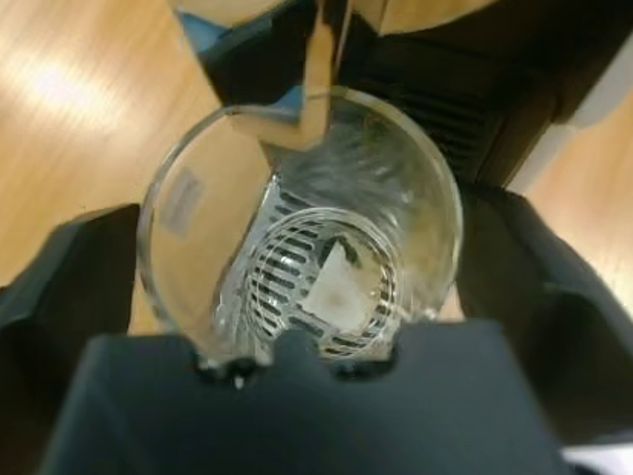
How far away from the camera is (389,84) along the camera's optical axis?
0.324ft

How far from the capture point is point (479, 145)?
0.365 feet

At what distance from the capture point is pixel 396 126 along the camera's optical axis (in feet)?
0.341

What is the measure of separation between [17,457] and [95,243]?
0.138 ft

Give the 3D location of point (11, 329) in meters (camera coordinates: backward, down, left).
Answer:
(-0.071, 0.015, 0.049)

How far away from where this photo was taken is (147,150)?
0.240 m

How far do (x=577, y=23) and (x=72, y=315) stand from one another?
0.319ft

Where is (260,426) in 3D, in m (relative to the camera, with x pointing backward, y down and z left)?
(-0.047, 0.020, 0.006)

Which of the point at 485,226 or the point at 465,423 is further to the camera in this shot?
the point at 485,226

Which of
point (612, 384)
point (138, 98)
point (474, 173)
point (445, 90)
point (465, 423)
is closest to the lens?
point (465, 423)

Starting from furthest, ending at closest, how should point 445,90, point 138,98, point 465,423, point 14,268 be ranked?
point 138,98 → point 14,268 → point 445,90 → point 465,423

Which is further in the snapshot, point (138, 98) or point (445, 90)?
point (138, 98)

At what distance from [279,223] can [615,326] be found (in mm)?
130

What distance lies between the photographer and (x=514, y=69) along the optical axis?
0.273 ft

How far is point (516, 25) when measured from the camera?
7.3 centimetres

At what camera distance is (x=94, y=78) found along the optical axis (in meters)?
0.260

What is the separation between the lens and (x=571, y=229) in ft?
0.666

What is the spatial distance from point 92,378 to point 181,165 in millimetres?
69

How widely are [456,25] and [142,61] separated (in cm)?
23.2

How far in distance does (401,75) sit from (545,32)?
2.8cm

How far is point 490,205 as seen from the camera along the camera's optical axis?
9.9 centimetres

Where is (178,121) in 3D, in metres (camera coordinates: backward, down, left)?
(-0.243, -0.063, 0.075)
